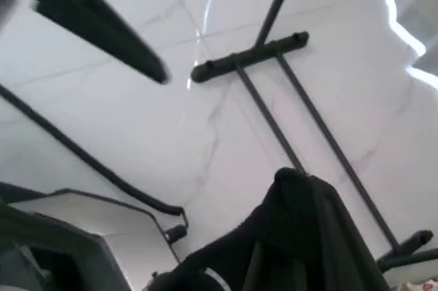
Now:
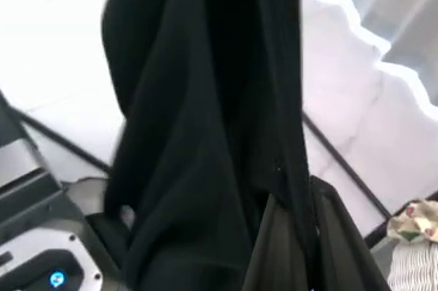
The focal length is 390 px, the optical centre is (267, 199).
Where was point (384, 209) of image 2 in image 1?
[393, 238]
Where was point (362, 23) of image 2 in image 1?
[399, 19]
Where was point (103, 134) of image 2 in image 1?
[94, 122]
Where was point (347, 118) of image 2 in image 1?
[368, 129]
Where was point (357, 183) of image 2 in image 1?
[368, 204]
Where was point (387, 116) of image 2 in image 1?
[411, 131]
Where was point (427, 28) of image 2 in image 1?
out of view
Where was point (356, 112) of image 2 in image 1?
[378, 123]
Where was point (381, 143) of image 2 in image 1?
[400, 161]
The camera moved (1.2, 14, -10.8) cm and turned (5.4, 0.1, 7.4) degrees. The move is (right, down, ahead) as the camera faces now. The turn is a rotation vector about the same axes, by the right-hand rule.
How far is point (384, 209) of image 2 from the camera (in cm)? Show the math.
Match in image 1: (393, 238)
Lens distortion: small
Corrected for the turn = (393, 238) rotated by (-5.4, -0.1, -7.4) degrees = (400, 259)
Parallax in y = 259 − 209 = 50 px
Pixels from centre = 259 − 199 = 60 px
Depth = (focal length × move down − pixels from centre × move ahead) ÷ parallax = (390 × 14 − 60 × (-10.8)) ÷ 50 = (5460 − (-648)) ÷ 50 = 6108 ÷ 50 = 122.2 cm
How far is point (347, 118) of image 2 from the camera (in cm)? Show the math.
Match in image 1: (368, 129)
Lens distortion: small
Corrected for the turn = (368, 129) rotated by (-5.4, -0.1, -7.4) degrees = (359, 154)
Parallax in y = 154 − 118 = 36 px
Pixels from centre = 154 − 199 = -45 px
Depth = (focal length × move down − pixels from centre × move ahead) ÷ parallax = (390 × 14 − (-45) × (-10.8)) ÷ 36 = (5460 − 486) ÷ 36 = 4974 ÷ 36 = 138.2 cm
